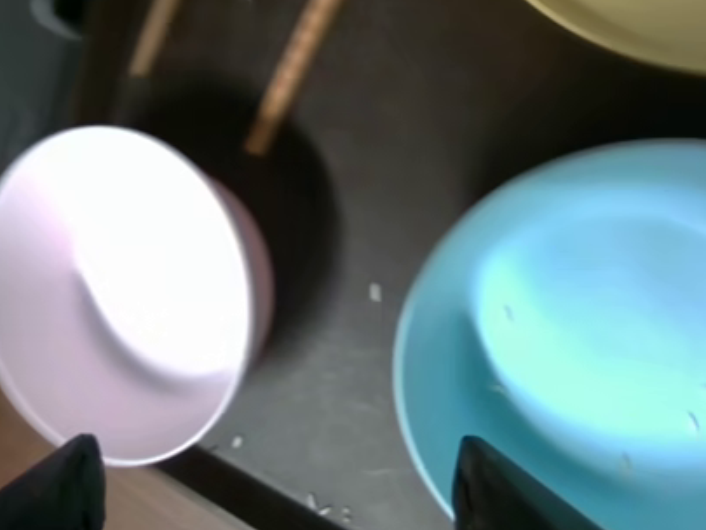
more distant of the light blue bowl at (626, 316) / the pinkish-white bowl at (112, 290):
The pinkish-white bowl.
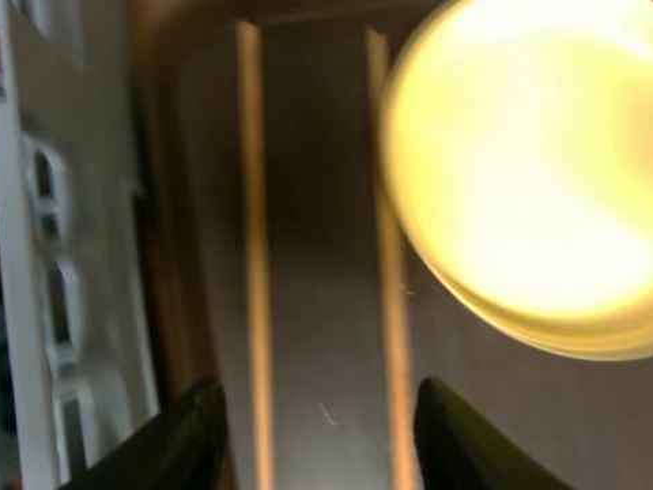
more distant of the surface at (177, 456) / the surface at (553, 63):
The surface at (553, 63).
